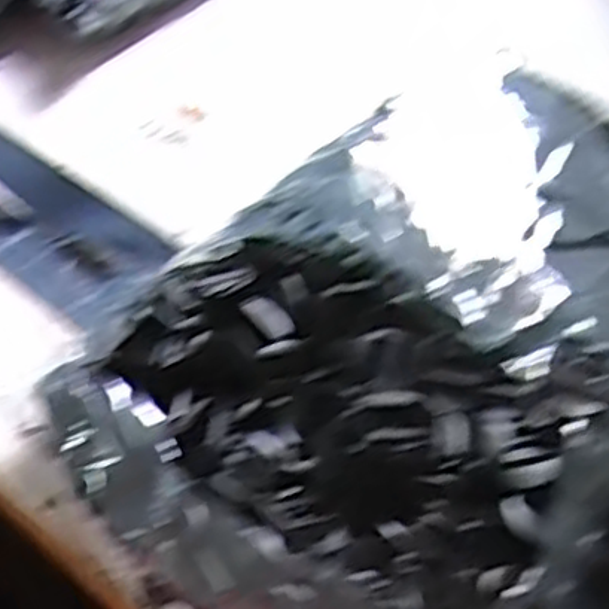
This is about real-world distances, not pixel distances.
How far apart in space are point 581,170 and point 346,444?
0.198m

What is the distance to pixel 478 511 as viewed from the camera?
0.405 meters

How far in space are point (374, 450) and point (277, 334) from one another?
0.087 metres

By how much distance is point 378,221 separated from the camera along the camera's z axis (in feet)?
1.597

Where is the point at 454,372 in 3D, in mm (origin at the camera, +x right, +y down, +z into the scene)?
(70, 32, 443)

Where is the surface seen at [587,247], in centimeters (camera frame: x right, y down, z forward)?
(13.8, -2.8, 46.6)

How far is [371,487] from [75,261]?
230 mm

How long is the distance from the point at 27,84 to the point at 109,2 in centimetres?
8.1

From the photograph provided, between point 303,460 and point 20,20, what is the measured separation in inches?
15.42

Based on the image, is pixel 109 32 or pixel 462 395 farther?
pixel 109 32

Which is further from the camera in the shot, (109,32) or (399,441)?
(109,32)

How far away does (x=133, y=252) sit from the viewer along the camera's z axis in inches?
21.37

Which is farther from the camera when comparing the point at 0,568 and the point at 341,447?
the point at 0,568

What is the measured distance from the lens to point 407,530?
402 millimetres

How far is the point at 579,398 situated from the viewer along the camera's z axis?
0.413 meters

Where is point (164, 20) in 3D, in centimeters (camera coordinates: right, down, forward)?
(-10.3, -20.9, 68.5)

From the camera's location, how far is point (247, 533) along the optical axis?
400 millimetres

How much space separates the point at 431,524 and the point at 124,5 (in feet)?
1.399

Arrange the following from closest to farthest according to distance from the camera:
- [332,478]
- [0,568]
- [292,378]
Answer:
[332,478]
[292,378]
[0,568]

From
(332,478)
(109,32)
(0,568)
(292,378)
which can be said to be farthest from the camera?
(0,568)

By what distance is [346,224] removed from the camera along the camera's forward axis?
48.7cm

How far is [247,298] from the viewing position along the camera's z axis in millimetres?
481

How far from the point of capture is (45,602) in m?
0.780
